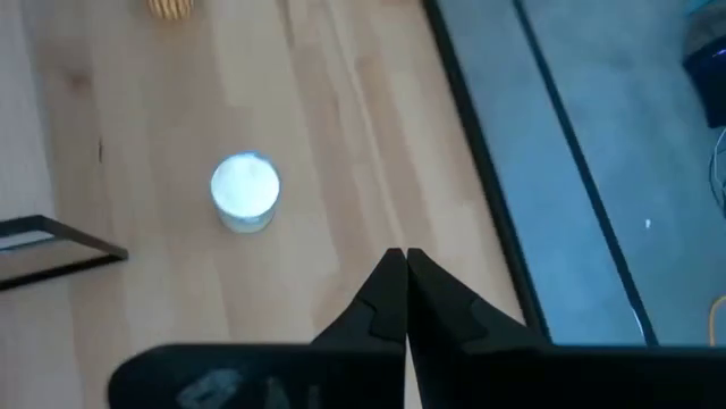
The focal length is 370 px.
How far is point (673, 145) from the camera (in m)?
2.05
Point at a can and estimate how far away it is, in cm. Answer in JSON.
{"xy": [245, 185], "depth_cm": 36.0}
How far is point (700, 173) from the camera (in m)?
2.06
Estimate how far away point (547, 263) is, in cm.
158.5
